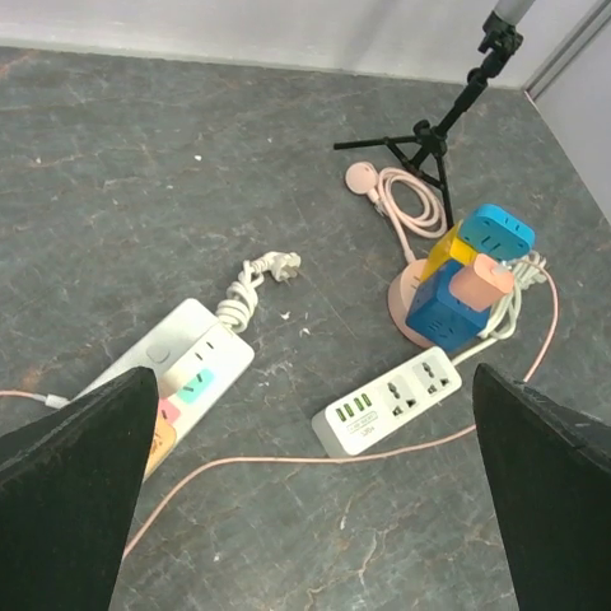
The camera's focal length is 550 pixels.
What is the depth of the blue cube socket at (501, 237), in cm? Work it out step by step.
Actual size ≈ 6.5 cm
Edge pixels: (469, 216), (525, 254)
Apparent size = √((525 − 469)² + (254 − 216)²) = 68 px
Depth = focal length × actual size / apparent size = 550 × 6.5 / 68 = 52.6 cm
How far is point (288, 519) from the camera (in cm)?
45.5
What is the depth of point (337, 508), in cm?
47.6
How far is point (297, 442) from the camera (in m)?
0.489
